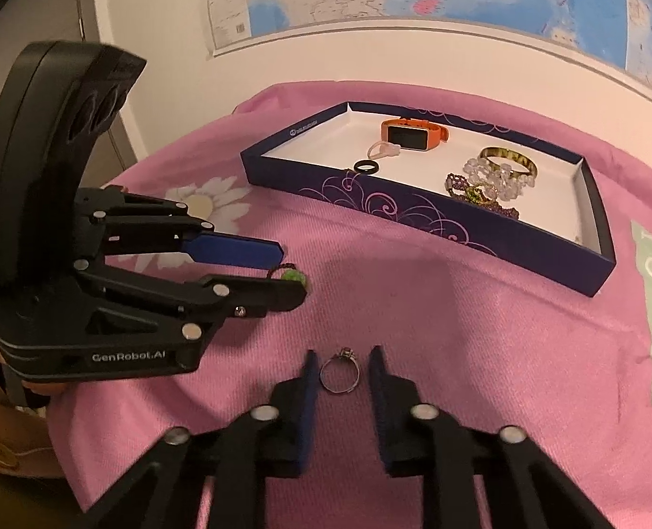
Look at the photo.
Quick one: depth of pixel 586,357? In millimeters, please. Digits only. 101
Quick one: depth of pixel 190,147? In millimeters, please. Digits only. 397
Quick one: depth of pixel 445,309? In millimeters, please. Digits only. 139
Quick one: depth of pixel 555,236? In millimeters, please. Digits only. 124
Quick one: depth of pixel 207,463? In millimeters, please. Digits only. 59
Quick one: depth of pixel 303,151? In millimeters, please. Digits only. 298
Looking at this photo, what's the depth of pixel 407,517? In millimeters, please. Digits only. 74
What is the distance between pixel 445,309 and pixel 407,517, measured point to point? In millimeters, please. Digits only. 101
